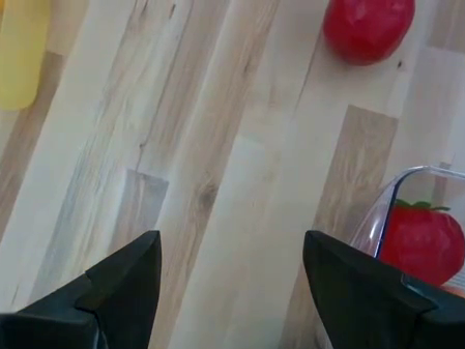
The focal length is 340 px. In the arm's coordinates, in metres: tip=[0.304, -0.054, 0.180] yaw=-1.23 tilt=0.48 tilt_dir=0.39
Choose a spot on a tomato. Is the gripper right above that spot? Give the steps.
Tomato: pixel (420, 243)
Where the gripper would land: (220, 240)
Error right in the picture ≈ 0.133 m
Error up in the picture ≈ -0.002 m
Picture right, in the arm's axes = (cos(yaw), sin(yaw)) = (cos(-1.23), sin(-1.23)) = (0.334, -0.942)
Picture up, in the arm's axes = (-sin(yaw), cos(yaw)) = (0.942, 0.334)
Move = error right * picture right + error up * picture up = 0.133 * (0.334, -0.942) + (-0.002) * (0.942, 0.334) = (0.043, -0.126) m
Target = tip + move = (0.304, -0.054) + (0.043, -0.126) = (0.347, -0.180) m
Distance to move = sqrt(0.043^2 + (-0.126)^2) = 0.133 m
Lined up (within 0.02 m)? 0.133 >= 0.02, so no
